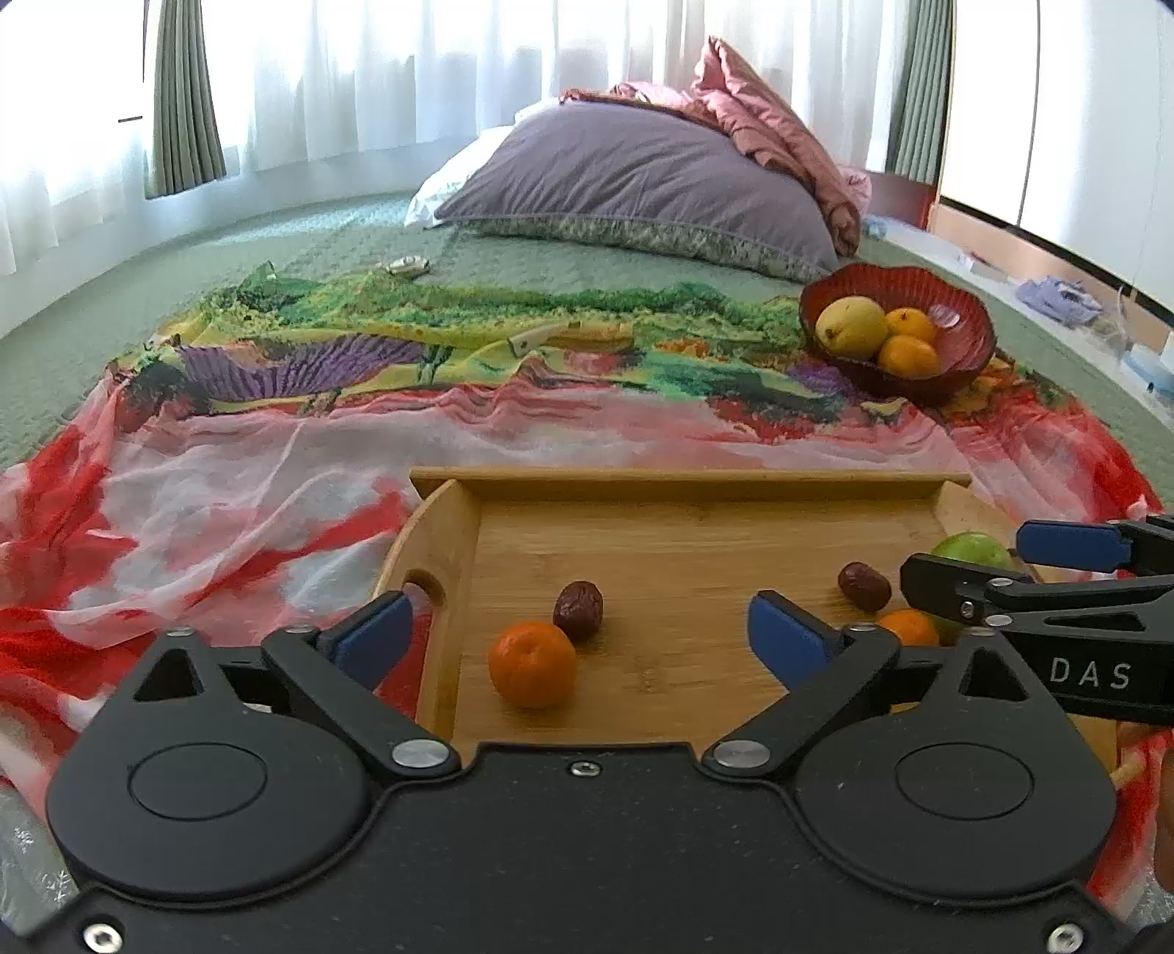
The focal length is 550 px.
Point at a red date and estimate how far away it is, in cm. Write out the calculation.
Position in the image: (579, 607)
Opposite edges: (561, 591), (599, 629)
Apparent size = sqrt((599 - 561)**2 + (629 - 591)**2) = 54 px
Physical size ~ 2.4 cm
Depth = focal length * physical size / apparent size = 550 * 2.4 / 54 = 24.4 cm
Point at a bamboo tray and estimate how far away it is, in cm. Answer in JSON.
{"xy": [661, 536], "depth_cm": 30.0}
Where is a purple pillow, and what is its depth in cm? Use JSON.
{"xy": [646, 183], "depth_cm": 79.0}
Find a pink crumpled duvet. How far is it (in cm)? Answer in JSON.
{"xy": [777, 139], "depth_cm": 84.4}
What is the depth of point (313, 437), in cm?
34.9
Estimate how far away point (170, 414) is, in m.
0.360
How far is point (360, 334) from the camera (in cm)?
48.3
